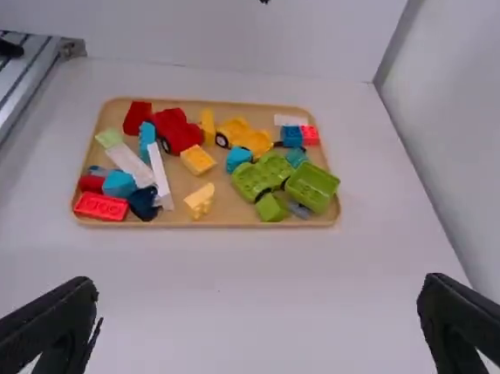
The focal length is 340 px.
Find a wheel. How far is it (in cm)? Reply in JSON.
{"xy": [222, 142], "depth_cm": 57.0}
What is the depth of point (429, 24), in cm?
64.0
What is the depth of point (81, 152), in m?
0.525
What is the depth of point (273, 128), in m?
0.623
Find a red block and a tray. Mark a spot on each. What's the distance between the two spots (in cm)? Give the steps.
Red block: pixel (96, 206), depth ≈ 44.7 cm
Tray: pixel (230, 212), depth ≈ 49.0 cm
Gap across the image ≈ 17.4 cm
Depth gap = 49.0 - 44.7 = 4.3 cm
Distance = sqrt(gap across the image^2 + depth gap^2) = sqrt(17.4^2 + 4.3^2) = 17.9 cm
